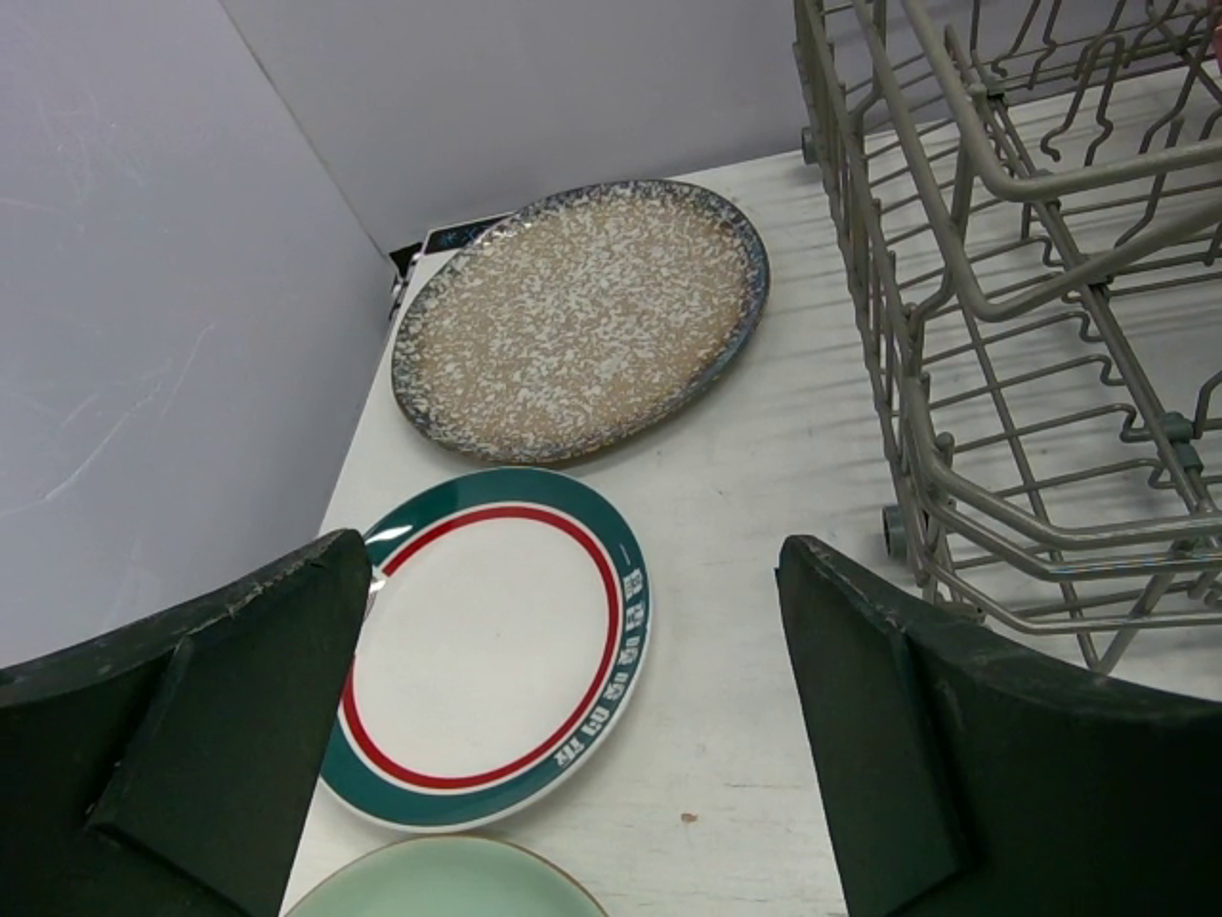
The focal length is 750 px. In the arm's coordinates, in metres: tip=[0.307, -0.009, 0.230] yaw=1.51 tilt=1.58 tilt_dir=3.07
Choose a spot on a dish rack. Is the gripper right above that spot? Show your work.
Dish rack: at (995, 172)
Going straight down, the gripper lands at: (727, 833)
Gap right in the image ≈ 0.100 m
Gap up in the image ≈ 0.069 m
Image right, in the arm's axes = (cos(yaw), sin(yaw)) = (cos(1.51), sin(1.51)) = (0.061, 0.998)
Image up, in the arm's axes = (-sin(yaw), cos(yaw)) = (-0.998, 0.061)
Move = gap right * image right + gap up * image up = 0.100 * (0.061, 0.998) + 0.069 * (-0.998, 0.061) = (-0.063, 0.104) m
New position = tip + move = (0.307, -0.009) + (-0.063, 0.104) = (0.244, 0.095) m
Distance to move = sqrt((-0.063)^2 + 0.104^2) = 0.122 m
Lined up (within 0.02 m)? 0.122 >= 0.02, so no
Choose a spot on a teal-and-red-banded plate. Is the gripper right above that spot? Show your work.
Teal-and-red-banded plate: at (503, 644)
Going straight down, the gripper lands at: (727, 833)
Gap right in the image ≈ -0.106 m
Gap up in the image ≈ 0.097 m
Image right, in the arm's axes = (cos(yaw), sin(yaw)) = (cos(1.51), sin(1.51)) = (0.061, 0.998)
Image up, in the arm's axes = (-sin(yaw), cos(yaw)) = (-0.998, 0.061)
Move = gap right * image right + gap up * image up = -0.106 * (0.061, 0.998) + 0.097 * (-0.998, 0.061) = (-0.103, -0.100) m
New position = tip + move = (0.307, -0.009) + (-0.103, -0.100) = (0.204, -0.109) m
Distance to move = sqrt((-0.103)^2 + (-0.100)^2) = 0.144 m
Lined up (within 0.02 m)? 0.144 >= 0.02, so no
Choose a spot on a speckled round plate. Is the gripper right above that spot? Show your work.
Speckled round plate: at (596, 310)
Going straight down, the gripper lands at: (727, 833)
Gap right in the image ≈ -0.053 m
Gap up in the image ≈ 0.343 m
Image right, in the arm's axes = (cos(yaw), sin(yaw)) = (cos(1.51), sin(1.51)) = (0.061, 0.998)
Image up, in the arm's axes = (-sin(yaw), cos(yaw)) = (-0.998, 0.061)
Move = gap right * image right + gap up * image up = -0.053 * (0.061, 0.998) + 0.343 * (-0.998, 0.061) = (-0.346, -0.032) m
New position = tip + move = (0.307, -0.009) + (-0.346, -0.032) = (-0.039, -0.041) m
Distance to move = sqrt((-0.346)^2 + (-0.032)^2) = 0.347 m
Lined up (within 0.02 m)? 0.347 >= 0.02, so no
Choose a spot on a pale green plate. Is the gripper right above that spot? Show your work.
Pale green plate: at (430, 877)
Going straight down, the gripper lands at: (727, 833)
Gap right in the image ≈ -0.126 m
Gap up in the image ≈ -0.014 m
Image right, in the arm's axes = (cos(yaw), sin(yaw)) = (cos(1.51), sin(1.51)) = (0.061, 0.998)
Image up, in the arm's axes = (-sin(yaw), cos(yaw)) = (-0.998, 0.061)
Move = gap right * image right + gap up * image up = -0.126 * (0.061, 0.998) + (-0.014) * (-0.998, 0.061) = (0.006, -0.127) m
New position = tip + move = (0.307, -0.009) + (0.006, -0.127) = (0.313, -0.136) m
Distance to move = sqrt(0.006^2 + (-0.127)^2) = 0.127 m
Lined up (within 0.02 m)? 0.127 >= 0.02, so no
